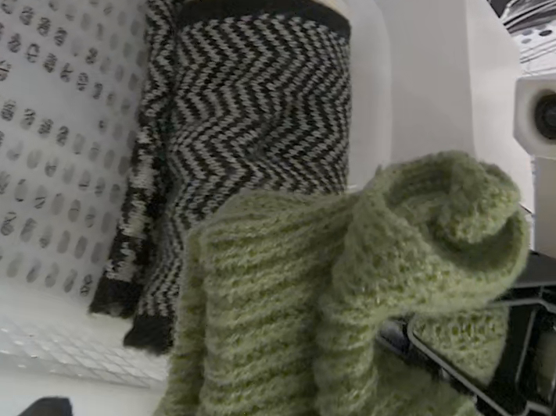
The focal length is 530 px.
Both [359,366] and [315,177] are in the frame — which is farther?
[315,177]

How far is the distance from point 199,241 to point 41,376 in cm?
7.1

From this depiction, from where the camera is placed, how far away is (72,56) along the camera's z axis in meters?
0.302

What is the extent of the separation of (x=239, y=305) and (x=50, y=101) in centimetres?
18.4

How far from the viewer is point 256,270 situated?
0.559 feet

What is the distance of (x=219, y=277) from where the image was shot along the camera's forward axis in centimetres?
17.1

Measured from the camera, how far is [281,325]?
6.79 inches

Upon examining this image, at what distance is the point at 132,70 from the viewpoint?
0.333m

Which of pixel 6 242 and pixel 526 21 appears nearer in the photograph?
pixel 6 242

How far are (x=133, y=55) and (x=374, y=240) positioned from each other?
234mm

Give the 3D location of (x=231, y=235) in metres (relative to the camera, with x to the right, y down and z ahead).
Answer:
(-0.013, 0.007, 0.171)

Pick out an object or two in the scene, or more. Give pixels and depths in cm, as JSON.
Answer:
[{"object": "black-and-white zigzag knit roll", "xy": [260, 131], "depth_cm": 30.3}, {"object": "scarf", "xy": [293, 336], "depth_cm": 17.4}]

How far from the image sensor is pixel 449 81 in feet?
1.331

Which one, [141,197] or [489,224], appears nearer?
[489,224]

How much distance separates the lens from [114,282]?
0.300 metres

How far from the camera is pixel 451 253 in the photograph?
6.35 inches

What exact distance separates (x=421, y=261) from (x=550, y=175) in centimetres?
10.5

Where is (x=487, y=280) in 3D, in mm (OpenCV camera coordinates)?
(64, 20, 160)
